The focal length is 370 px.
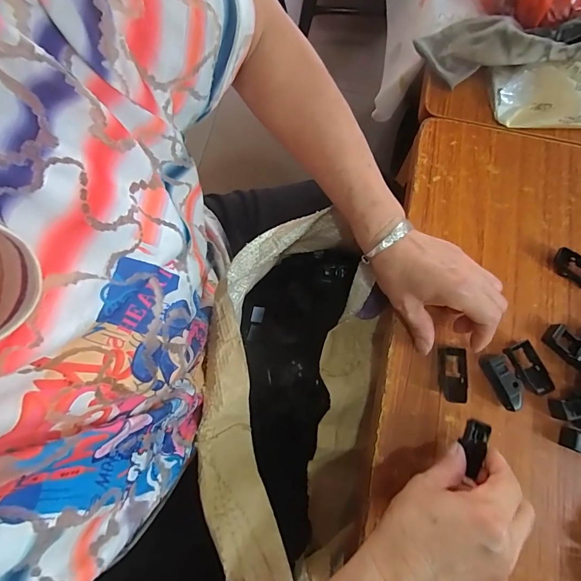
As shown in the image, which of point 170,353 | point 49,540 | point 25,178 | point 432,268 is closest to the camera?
point 25,178

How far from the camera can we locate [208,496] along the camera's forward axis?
36.5 centimetres

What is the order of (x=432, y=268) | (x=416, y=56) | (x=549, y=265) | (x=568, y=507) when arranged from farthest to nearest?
(x=416, y=56) → (x=549, y=265) → (x=568, y=507) → (x=432, y=268)

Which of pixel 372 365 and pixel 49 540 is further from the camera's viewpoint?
pixel 372 365

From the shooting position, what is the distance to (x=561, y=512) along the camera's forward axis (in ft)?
1.130

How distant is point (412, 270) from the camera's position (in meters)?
0.317

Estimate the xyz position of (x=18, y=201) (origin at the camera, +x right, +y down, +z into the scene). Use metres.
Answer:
(-0.129, -0.044, 0.182)

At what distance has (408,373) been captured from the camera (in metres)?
0.371

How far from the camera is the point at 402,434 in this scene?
362 mm

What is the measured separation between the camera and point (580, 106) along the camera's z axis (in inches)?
14.40

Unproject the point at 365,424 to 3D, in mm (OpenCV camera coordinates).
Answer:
(89, 149, 434)

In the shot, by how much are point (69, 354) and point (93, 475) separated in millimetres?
72

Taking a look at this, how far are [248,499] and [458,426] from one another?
21.3 cm

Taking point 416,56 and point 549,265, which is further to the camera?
point 416,56

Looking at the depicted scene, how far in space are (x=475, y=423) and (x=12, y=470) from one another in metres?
0.328

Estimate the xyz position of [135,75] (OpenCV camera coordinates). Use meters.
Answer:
(-0.092, -0.130, 0.214)

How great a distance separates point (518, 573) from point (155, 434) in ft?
1.097

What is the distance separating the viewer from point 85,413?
0.223m

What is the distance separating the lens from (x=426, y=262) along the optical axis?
0.312 m

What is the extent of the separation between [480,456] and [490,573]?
0.313ft

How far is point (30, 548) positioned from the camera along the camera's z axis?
0.200 m

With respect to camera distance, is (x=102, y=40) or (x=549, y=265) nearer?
(x=102, y=40)

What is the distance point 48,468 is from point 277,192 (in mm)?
405
